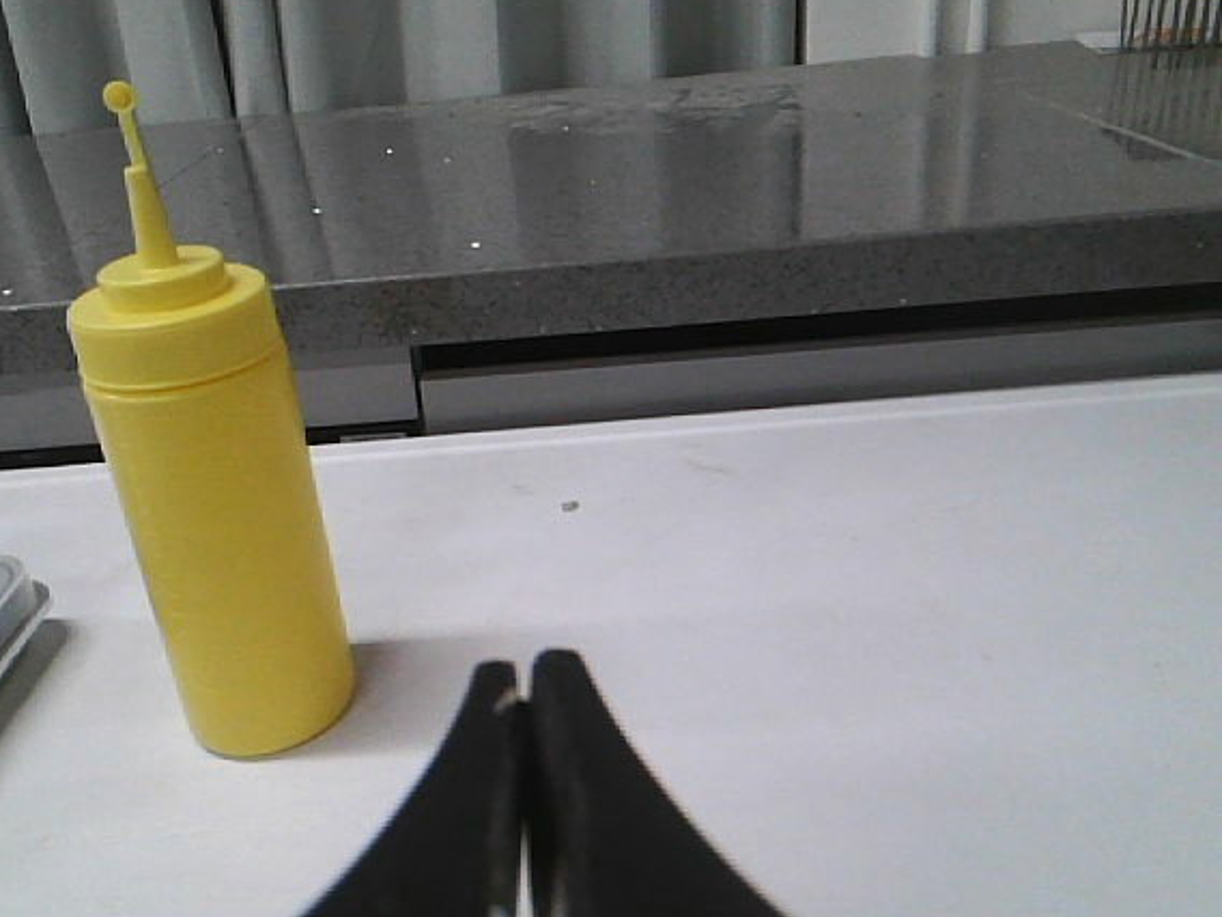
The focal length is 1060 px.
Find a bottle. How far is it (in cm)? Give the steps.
Location: (186, 375)
Edges: (101, 443), (294, 388)
Span in the image = √((294 − 101)² + (443 − 388)²) = 201 px
True span ≈ 6.0 cm
Distance = focal length × true span / span in the image = 1060 × 6.0 / 201 = 31.6 cm
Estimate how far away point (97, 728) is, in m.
0.399
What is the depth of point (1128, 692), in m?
0.365
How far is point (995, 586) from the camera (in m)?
0.425
